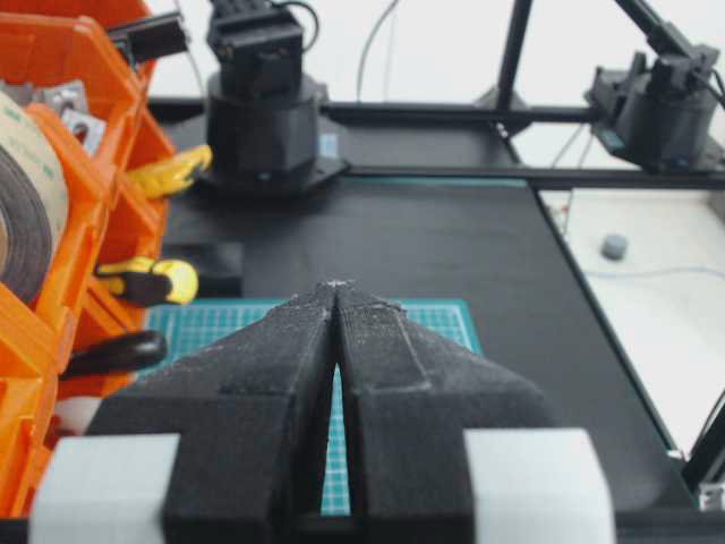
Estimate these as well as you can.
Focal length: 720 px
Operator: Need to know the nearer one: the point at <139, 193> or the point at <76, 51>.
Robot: point at <76, 51>
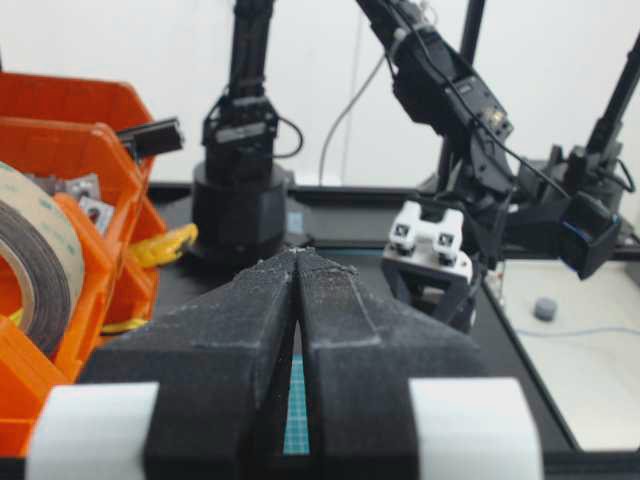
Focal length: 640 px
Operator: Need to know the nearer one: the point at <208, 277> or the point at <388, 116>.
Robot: point at <208, 277>
